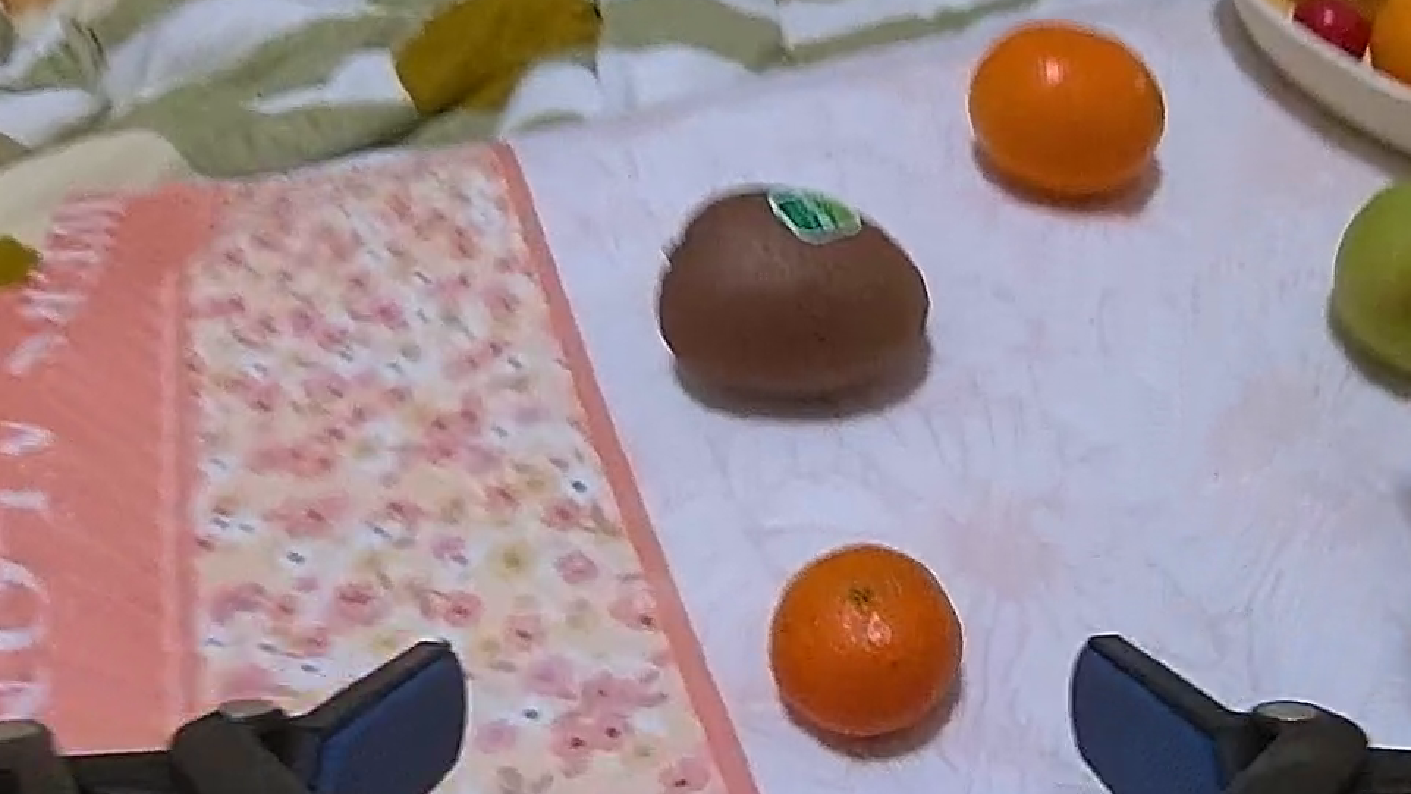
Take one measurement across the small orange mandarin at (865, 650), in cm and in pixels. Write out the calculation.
True span ≈ 3.6 cm
Edge pixels: (773, 681), (958, 619)
Span in the image = sqrt((958 - 773)^2 + (681 - 619)^2) = 195 px
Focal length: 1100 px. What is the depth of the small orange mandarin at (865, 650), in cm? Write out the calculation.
Depth = focal length * true span / span in the image = 1100 * 3.6 / 195 = 20.3 cm
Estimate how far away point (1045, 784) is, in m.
0.199
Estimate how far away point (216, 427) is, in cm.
26.2
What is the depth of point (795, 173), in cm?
32.7
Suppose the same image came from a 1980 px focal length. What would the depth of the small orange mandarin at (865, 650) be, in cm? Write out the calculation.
Depth = focal length * true span / span in the image = 1980 * 3.6 / 195 = 36.6 cm
